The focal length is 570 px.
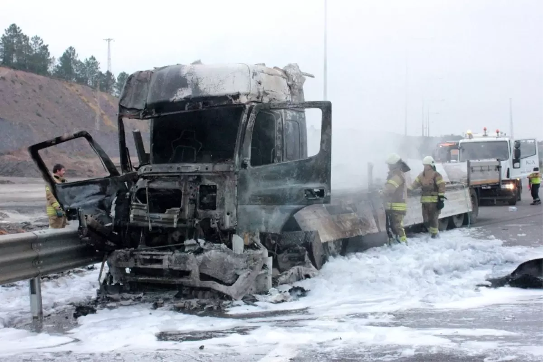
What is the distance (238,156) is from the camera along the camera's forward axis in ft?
19.8

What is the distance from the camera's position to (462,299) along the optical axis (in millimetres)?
5957

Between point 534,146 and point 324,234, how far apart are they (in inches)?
642

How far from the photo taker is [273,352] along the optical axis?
4254 millimetres

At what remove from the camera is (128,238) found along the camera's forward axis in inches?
255

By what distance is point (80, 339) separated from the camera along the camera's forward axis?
4.72 m

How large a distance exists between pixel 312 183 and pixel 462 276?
2350mm

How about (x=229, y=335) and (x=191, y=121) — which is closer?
(x=229, y=335)

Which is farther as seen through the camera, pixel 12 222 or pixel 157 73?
pixel 12 222

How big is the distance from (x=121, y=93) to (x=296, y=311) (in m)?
3.58

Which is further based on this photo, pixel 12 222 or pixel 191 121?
pixel 12 222

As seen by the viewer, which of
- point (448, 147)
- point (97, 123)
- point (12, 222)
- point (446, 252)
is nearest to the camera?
point (446, 252)

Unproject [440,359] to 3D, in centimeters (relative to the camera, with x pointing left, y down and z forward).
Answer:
(-120, 126, 403)

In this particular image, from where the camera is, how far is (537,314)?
17.3 feet

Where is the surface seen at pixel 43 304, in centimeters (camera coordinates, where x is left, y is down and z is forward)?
(240, 130, 599)

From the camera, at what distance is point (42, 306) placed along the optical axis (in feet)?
18.7

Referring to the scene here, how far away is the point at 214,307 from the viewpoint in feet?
18.6

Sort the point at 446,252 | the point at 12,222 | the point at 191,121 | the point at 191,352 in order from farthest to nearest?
the point at 12,222 → the point at 446,252 → the point at 191,121 → the point at 191,352

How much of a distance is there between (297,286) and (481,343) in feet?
8.18

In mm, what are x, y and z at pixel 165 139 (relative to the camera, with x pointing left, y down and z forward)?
(1329, -524, 7145)

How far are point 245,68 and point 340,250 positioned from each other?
134 inches

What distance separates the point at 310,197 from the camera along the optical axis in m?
6.49

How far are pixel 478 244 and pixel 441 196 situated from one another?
4.67ft
